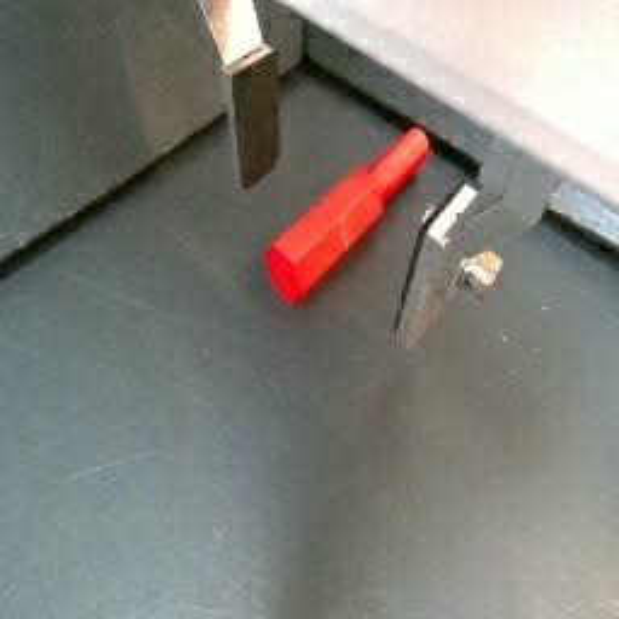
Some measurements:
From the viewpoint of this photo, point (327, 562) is 11.6 cm away.
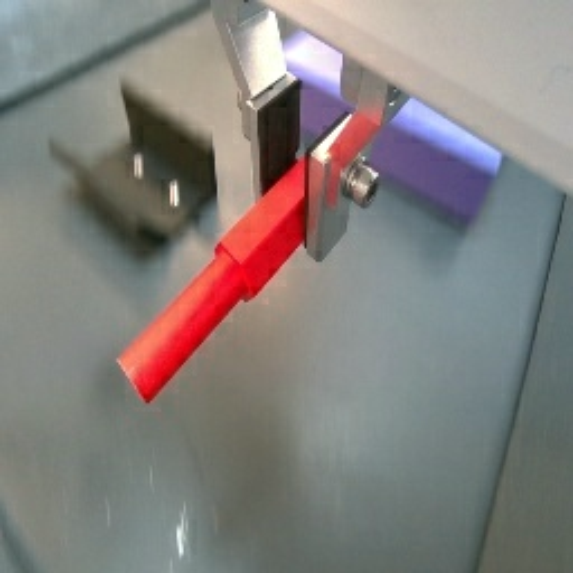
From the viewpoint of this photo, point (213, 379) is 24.2 cm away.
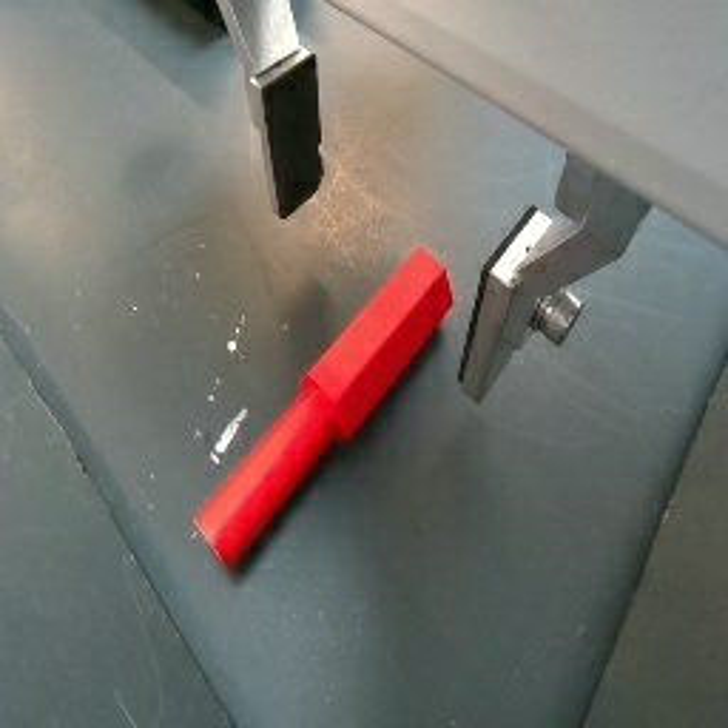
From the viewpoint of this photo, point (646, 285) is 17.4 cm away.
